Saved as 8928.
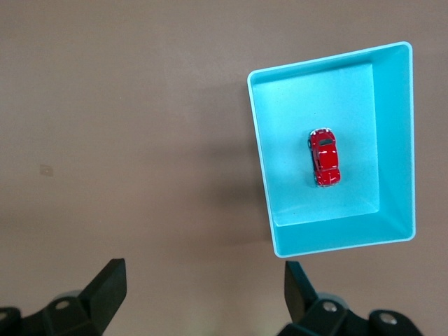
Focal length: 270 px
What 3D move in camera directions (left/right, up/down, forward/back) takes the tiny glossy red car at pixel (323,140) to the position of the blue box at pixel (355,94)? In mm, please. 63 millimetres to the right, 87 millimetres up and 6 millimetres forward
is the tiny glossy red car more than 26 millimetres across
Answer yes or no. yes
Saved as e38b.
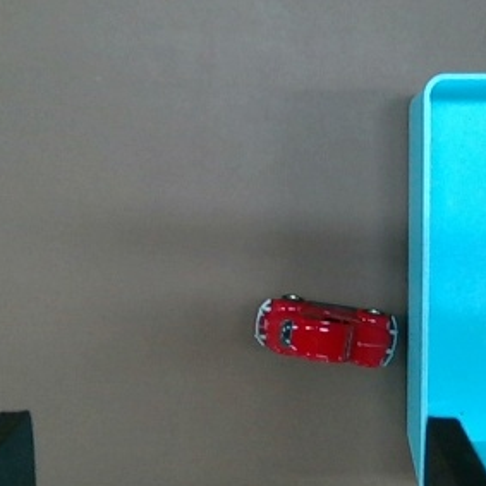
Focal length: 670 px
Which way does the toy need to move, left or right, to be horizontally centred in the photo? left
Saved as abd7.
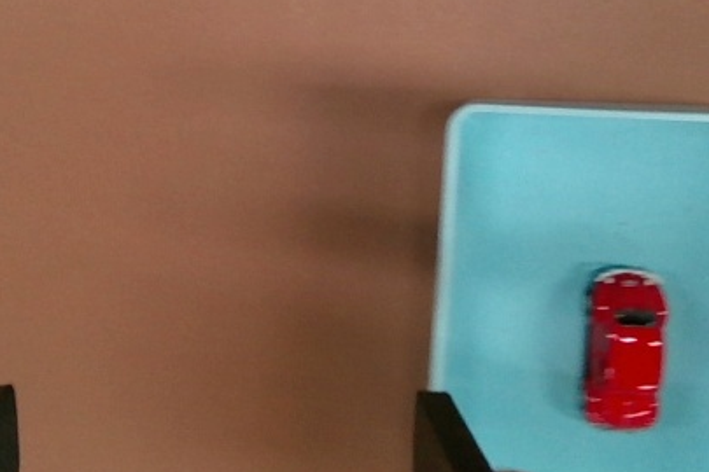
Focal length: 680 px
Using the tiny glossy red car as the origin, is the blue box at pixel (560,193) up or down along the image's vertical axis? up
